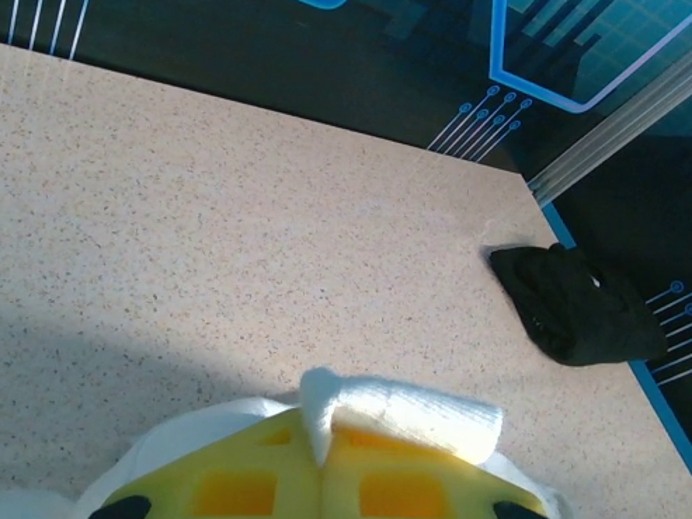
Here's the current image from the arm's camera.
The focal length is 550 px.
Work out how far the spot at pixel (145,260) is from the spot at pixel (368,2). Answer in inches.
14.2
Work out how far the spot at pixel (615,298) is from the spot at pixel (644,100). Answer in inches.
12.5
Work out how far the spot at pixel (122,112) is from the spot at pixel (576,438). Answer in inches.
23.7
So how far away from us is the spot at pixel (644,100) in this picture, in inches?
33.2
